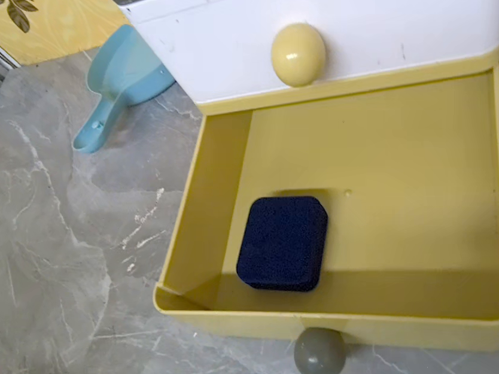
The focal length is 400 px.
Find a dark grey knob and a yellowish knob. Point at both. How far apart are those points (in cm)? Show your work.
Dark grey knob: pixel (319, 347), depth ≈ 21.4 cm
Yellowish knob: pixel (299, 46), depth ≈ 19.8 cm
Gap in the image plane ≈ 14.2 cm
Depth gap = 21.4 − 19.8 = 1.6 cm
Distance = √(gap in the image plane² + depth gap²) = √(14.2² + 1.6²) = 14.3 cm
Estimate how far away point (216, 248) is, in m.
0.302
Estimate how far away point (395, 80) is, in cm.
22.8
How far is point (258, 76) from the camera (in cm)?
24.4
